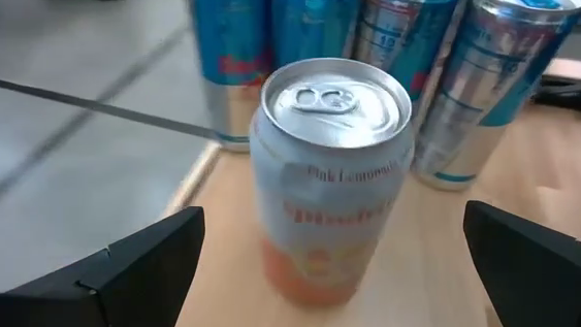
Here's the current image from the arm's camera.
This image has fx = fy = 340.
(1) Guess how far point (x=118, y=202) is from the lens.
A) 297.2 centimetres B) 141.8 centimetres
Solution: B) 141.8 centimetres
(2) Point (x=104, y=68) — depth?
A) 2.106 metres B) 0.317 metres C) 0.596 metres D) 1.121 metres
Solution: A) 2.106 metres
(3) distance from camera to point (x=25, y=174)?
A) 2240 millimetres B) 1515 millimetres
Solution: B) 1515 millimetres
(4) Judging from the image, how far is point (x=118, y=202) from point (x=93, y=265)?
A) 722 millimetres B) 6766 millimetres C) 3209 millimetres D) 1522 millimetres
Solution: D) 1522 millimetres
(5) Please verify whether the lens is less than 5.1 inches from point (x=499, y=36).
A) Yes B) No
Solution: B) No
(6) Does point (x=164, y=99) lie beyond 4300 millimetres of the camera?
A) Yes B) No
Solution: B) No
